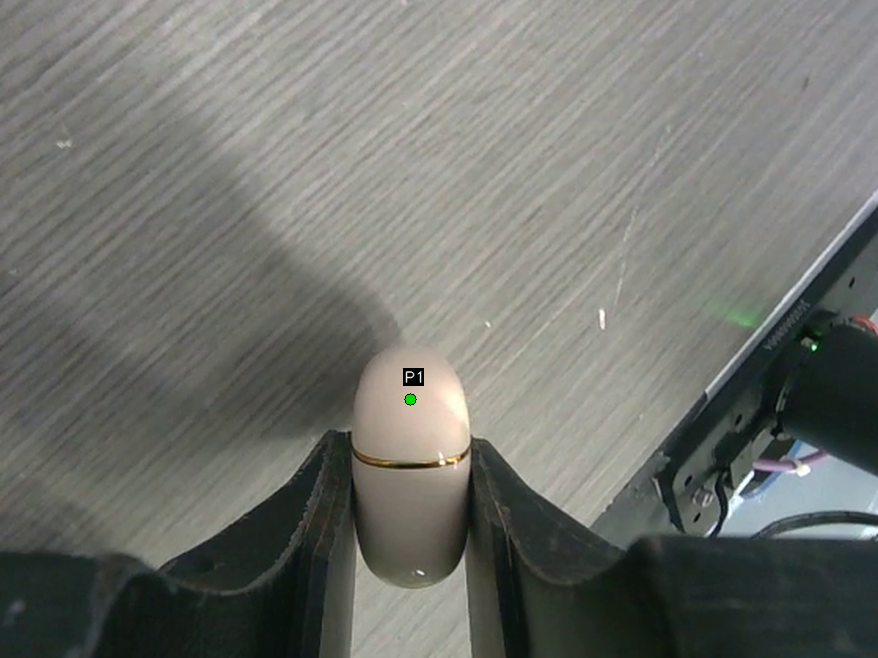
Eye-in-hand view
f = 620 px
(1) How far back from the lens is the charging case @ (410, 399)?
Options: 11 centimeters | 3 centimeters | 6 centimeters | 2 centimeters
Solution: 11 centimeters
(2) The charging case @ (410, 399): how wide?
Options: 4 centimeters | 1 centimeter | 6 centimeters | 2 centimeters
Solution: 2 centimeters
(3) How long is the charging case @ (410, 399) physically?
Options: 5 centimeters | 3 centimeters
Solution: 5 centimeters
